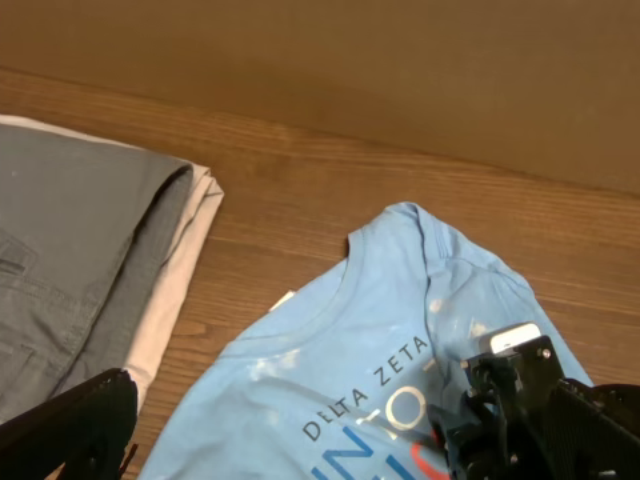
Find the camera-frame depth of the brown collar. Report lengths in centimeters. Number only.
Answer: not found
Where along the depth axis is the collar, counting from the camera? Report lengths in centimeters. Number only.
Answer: 44
